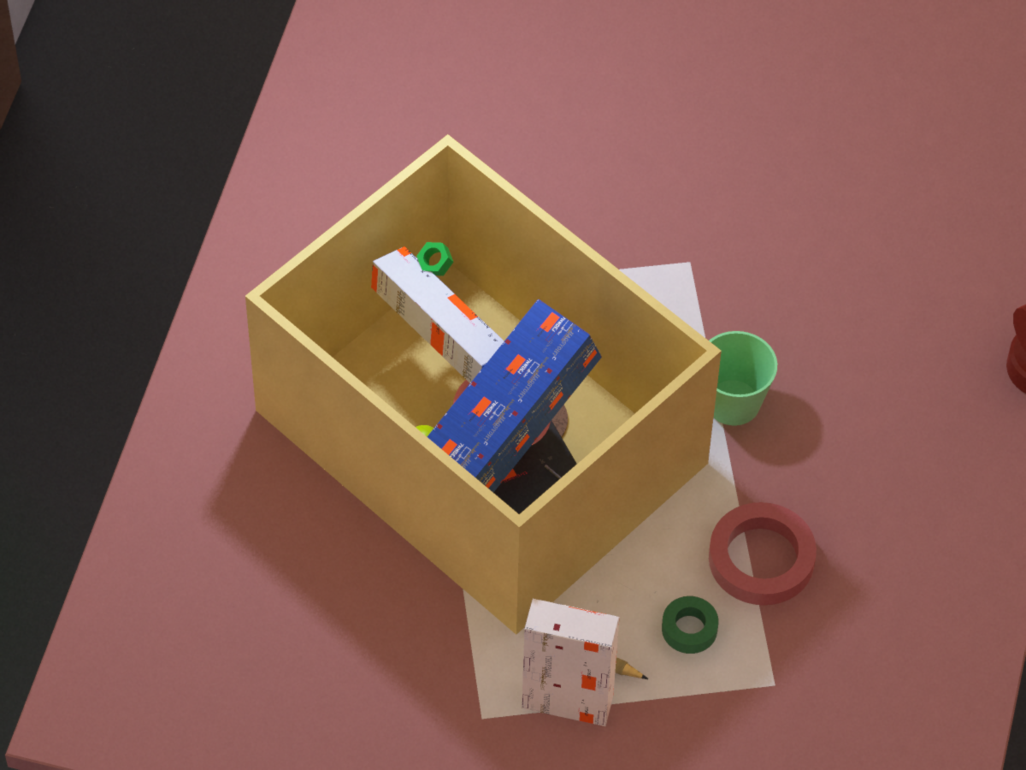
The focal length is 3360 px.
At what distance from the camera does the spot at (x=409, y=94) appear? 3.94 m
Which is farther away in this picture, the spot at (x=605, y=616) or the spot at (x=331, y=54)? the spot at (x=331, y=54)
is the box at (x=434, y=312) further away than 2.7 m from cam yep
